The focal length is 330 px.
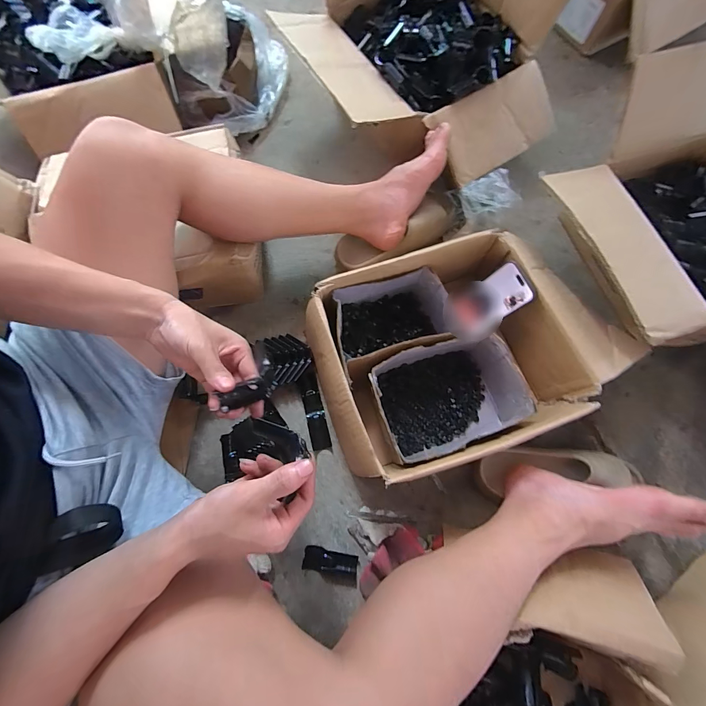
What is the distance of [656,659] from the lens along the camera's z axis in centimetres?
37.5

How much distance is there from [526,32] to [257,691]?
102.8cm

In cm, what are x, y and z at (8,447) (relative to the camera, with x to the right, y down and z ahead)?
(-32.3, 8.8, 31.0)

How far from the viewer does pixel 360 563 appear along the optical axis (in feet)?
1.69

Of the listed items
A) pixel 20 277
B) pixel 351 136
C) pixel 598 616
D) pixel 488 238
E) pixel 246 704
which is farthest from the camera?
pixel 351 136

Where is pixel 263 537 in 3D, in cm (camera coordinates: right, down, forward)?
(-8.1, 16.6, 30.1)

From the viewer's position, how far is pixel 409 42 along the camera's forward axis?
594 millimetres

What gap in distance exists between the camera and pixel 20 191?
0.51 m

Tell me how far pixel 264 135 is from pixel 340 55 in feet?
0.77

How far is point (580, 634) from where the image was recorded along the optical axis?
1.261 ft

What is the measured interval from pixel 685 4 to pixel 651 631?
1.23 meters

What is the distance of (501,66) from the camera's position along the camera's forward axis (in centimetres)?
59.9

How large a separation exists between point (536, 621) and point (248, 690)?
320 mm

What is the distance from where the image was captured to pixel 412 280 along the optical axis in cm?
55.7

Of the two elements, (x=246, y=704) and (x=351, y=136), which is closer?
(x=246, y=704)

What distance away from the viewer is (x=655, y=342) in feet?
1.49

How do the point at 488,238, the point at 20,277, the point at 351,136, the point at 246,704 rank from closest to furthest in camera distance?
the point at 246,704 → the point at 20,277 → the point at 488,238 → the point at 351,136

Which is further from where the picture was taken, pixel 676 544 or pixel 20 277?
pixel 676 544

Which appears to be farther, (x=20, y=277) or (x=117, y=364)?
(x=117, y=364)

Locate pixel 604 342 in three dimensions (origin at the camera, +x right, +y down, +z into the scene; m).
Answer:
(0.373, -0.016, 0.501)

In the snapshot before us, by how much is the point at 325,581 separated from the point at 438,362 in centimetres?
38.0

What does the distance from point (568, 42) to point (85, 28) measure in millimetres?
1052

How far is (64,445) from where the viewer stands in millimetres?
341
